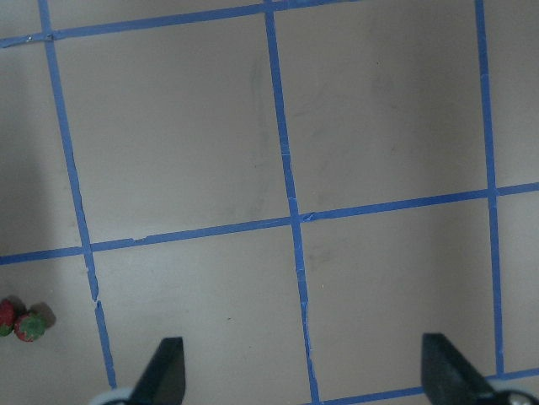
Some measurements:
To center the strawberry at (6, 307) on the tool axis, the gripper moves 32 cm to the left and 9 cm down.
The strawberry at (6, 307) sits 43 cm from the gripper's fingertips.
